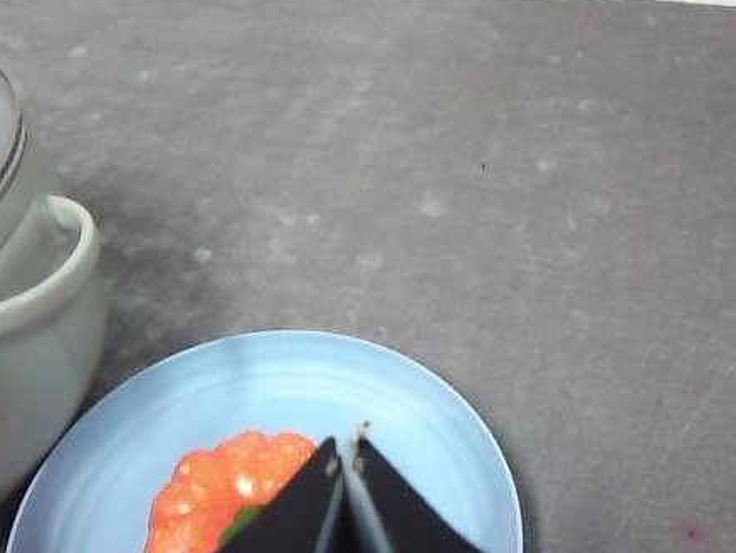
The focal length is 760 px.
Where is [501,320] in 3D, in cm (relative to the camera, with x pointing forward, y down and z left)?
(40.5, 2.3, -7.1)

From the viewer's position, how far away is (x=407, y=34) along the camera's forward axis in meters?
0.66

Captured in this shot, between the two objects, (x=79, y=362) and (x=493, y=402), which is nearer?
(x=79, y=362)

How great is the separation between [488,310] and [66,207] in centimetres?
22.3

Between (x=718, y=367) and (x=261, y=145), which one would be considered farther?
(x=261, y=145)

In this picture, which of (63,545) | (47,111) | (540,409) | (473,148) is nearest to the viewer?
(63,545)

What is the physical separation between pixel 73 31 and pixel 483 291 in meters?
0.48

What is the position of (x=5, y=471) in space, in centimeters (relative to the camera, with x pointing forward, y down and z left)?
(29.6, 7.8, 14.4)

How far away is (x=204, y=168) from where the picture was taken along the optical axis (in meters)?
0.52

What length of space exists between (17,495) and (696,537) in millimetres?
290

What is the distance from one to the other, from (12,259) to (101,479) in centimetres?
11.1

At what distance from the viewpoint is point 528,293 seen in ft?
1.38

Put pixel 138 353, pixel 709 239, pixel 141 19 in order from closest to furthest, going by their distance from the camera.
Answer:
pixel 138 353 → pixel 709 239 → pixel 141 19

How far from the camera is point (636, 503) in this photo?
32.4 centimetres

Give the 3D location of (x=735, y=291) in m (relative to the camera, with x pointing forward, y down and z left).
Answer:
(0.414, 0.008, -0.197)

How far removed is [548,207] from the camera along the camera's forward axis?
0.47 m

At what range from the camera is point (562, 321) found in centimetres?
40.3

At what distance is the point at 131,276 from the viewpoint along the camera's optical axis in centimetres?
44.0

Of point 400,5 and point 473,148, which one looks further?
point 400,5

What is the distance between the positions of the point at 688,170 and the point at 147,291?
13.61 inches

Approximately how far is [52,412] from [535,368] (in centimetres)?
22.6

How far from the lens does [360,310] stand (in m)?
0.41

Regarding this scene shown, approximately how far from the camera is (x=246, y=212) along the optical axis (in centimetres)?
48.1
